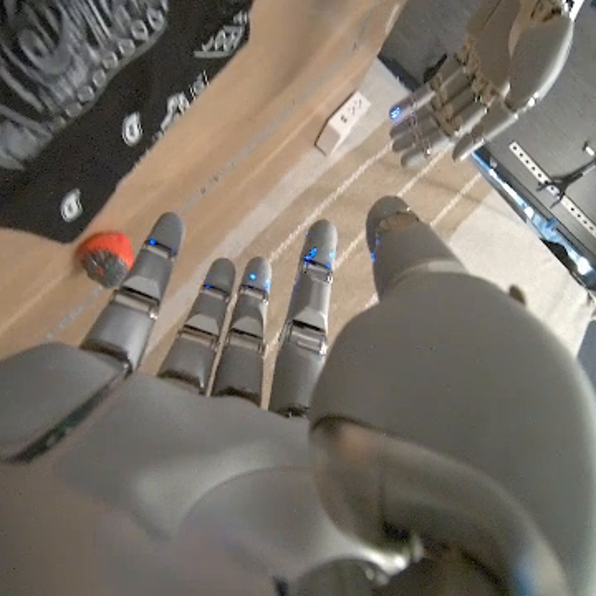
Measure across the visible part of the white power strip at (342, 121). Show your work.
Actual size: about 15.4 cm
Opposite edges: (320, 147), (365, 97)
Apparent size = sqrt((365 - 320)^2 + (147 - 97)^2) = 67 px
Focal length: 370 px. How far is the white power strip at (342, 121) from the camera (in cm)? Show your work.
Depth = focal length * actual size / apparent size = 370 * 15.4 / 67 = 85.0 cm
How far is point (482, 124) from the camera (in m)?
0.382
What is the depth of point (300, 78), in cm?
49.2
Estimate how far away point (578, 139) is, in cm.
159.8
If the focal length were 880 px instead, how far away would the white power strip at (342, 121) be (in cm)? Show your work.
Depth = focal length * actual size / apparent size = 880 * 15.4 / 67 = 202.3 cm
